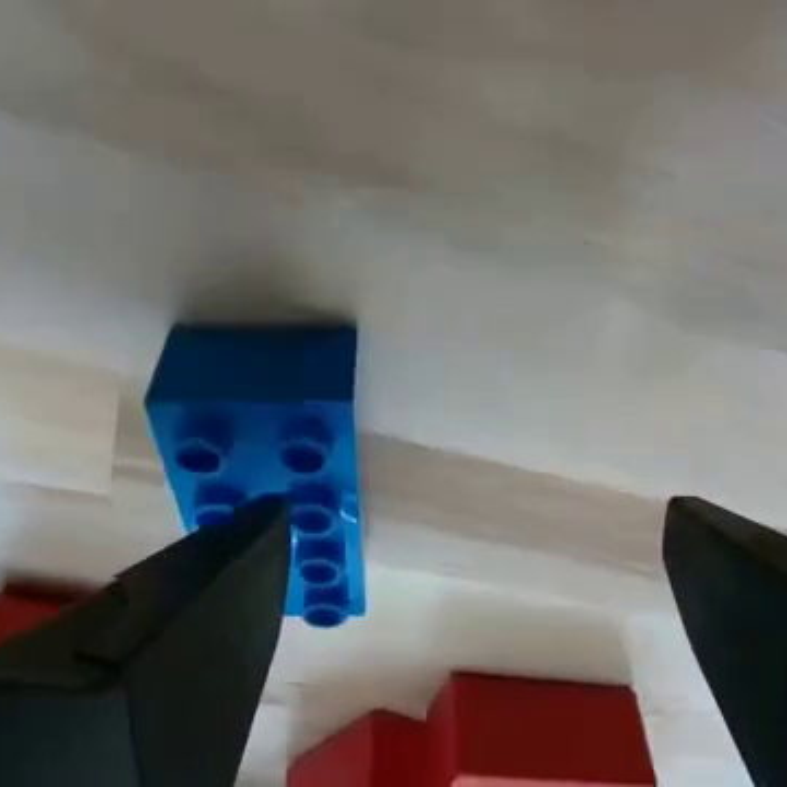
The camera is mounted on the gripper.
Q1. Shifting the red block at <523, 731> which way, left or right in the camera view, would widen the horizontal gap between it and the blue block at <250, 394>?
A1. right

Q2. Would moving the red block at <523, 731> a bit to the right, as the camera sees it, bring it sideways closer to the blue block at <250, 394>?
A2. no

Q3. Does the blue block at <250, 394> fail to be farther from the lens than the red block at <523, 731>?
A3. yes

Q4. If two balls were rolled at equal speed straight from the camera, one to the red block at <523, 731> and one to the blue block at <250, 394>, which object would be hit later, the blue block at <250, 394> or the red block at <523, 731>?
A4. the red block

